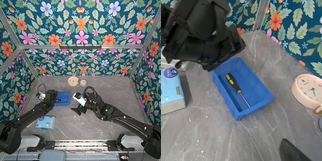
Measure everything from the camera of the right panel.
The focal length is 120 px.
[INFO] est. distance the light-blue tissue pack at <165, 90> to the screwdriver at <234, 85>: 234 millimeters.
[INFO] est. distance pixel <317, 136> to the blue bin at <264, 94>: 188 millimeters.
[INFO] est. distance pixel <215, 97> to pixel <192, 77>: 121 millimeters.
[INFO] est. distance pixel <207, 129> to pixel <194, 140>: 46 millimeters.
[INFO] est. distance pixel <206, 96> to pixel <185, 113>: 92 millimeters.
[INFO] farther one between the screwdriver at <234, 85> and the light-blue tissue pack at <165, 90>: The screwdriver.
